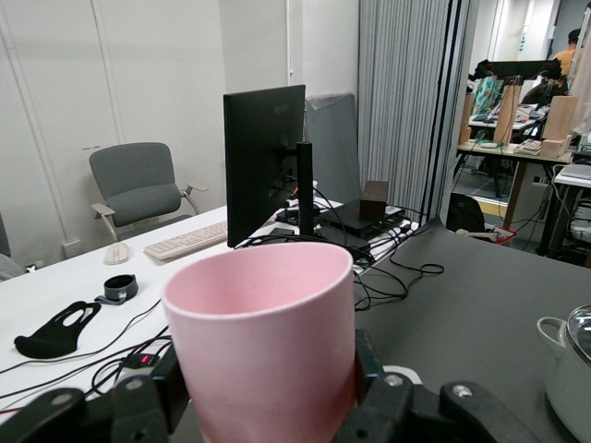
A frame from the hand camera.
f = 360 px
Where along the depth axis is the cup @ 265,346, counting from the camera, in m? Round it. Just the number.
0.1

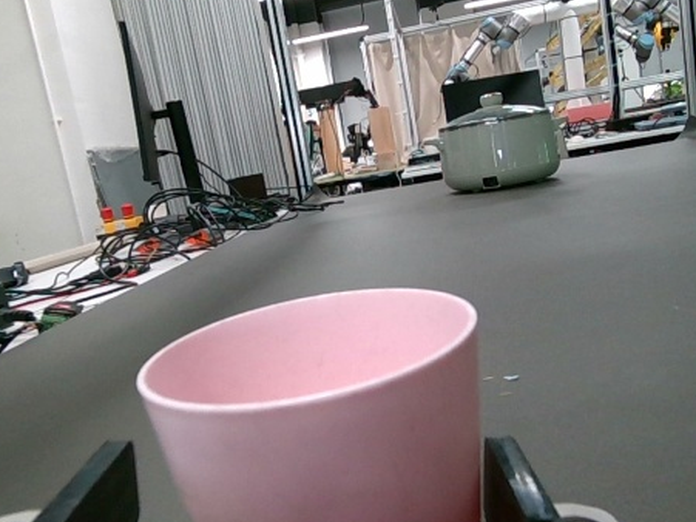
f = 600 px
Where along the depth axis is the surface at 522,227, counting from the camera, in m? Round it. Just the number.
0.7

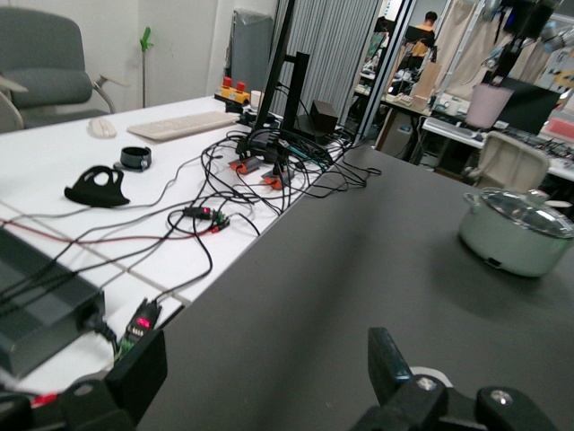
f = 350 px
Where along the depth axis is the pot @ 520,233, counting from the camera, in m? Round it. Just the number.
0.8

